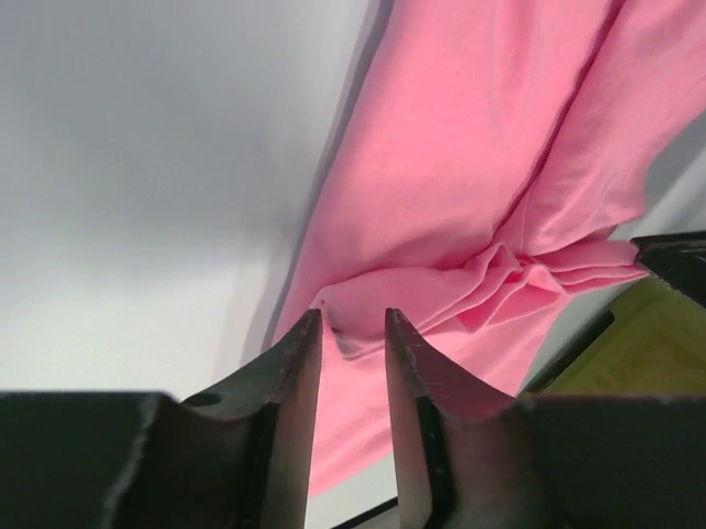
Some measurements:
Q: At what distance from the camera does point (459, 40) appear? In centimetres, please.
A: 12.9 cm.
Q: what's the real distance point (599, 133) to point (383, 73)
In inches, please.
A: 4.4 in.
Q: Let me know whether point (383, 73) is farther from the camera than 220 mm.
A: No.
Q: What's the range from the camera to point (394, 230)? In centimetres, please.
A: 17.2 cm.
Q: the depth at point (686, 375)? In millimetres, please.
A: 384 mm.
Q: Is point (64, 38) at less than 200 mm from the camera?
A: Yes.
